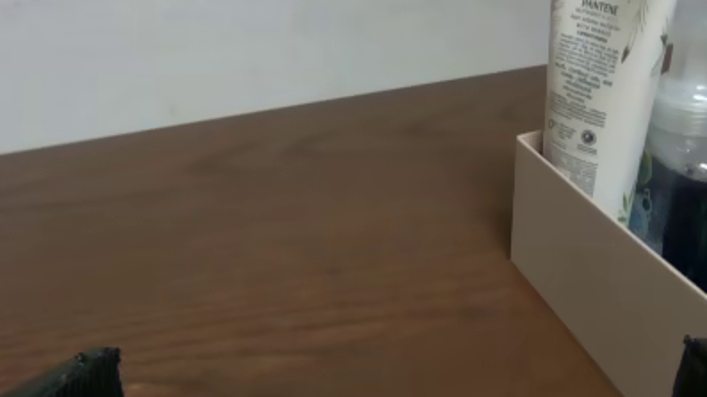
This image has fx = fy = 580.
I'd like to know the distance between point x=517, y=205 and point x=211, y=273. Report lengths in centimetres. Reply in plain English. distance from point x=517, y=205 to point x=211, y=273 is roughly 20.8 cm
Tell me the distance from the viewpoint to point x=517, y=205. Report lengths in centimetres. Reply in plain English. The distance from the camera to point x=517, y=205 is 34.5 cm.
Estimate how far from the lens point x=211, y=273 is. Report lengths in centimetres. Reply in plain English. In camera coordinates, point x=211, y=273 has a depth of 40.1 cm.
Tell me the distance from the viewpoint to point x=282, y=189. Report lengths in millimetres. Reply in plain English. The z-distance from the camera to point x=282, y=189 is 479 mm.
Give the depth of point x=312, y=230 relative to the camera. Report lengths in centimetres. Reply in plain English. The estimated depth of point x=312, y=230 from the camera is 43.0 cm.
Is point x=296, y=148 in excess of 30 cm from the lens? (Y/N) Y
